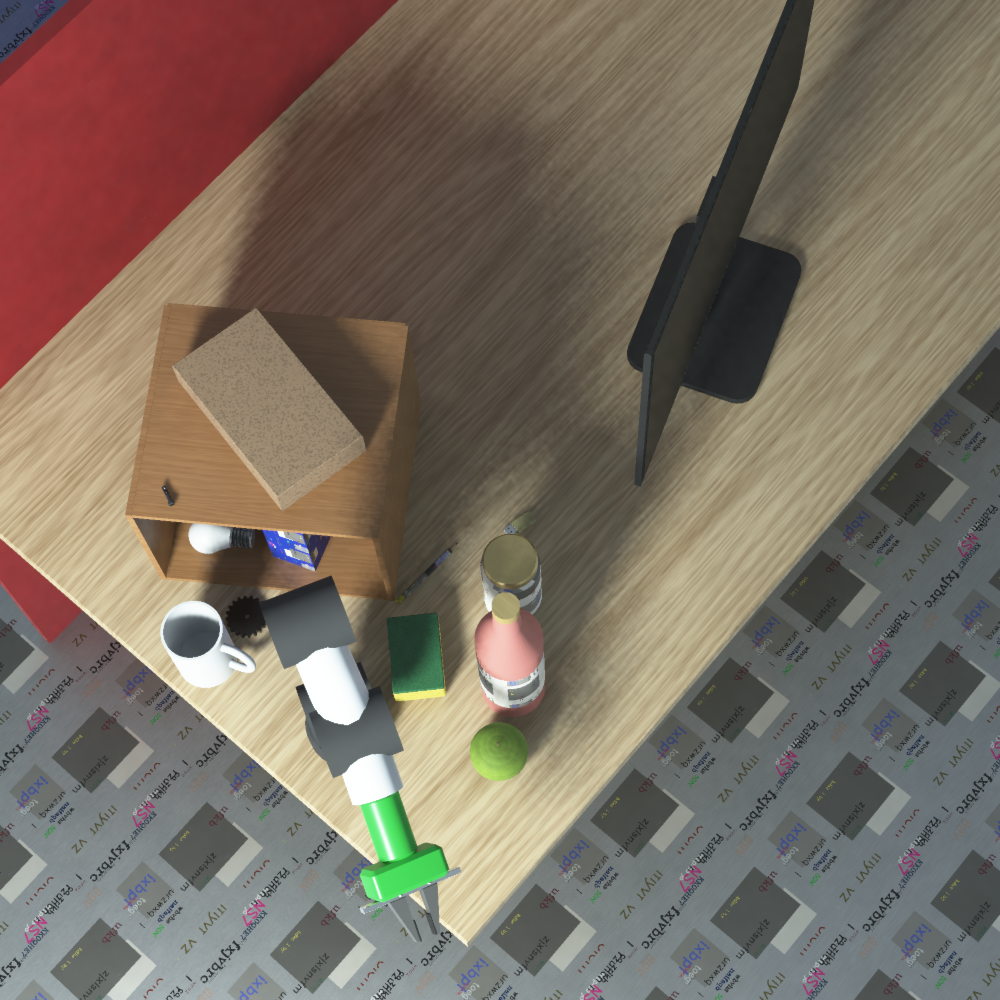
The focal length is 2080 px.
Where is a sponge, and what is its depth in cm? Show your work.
Location: (416, 657)
Edges: (412, 615), (420, 698)
Size in the image = sqrt((420 - 412)**2 + (698 - 615)**2) = 83 px
Real size ~ 9.8 cm
Distance = focal length * real size / size in the image = 2080 * 9.8 / 83 = 245.6 cm
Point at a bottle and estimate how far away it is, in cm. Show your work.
Location: (510, 657)
Edges: (476, 657), (543, 651)
Size in the image = sqrt((543 - 476)**2 + (657 - 651)**2) = 67 px
Real size ~ 7.3 cm
Distance = focal length * real size / size in the image = 2080 * 7.3 / 67 = 226.6 cm
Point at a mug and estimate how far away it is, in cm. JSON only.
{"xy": [202, 645], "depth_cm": 248.4}
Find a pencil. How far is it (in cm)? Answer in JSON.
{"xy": [425, 574], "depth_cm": 250.4}
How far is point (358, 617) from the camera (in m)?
2.494
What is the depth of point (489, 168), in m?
2.712
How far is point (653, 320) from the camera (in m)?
2.613
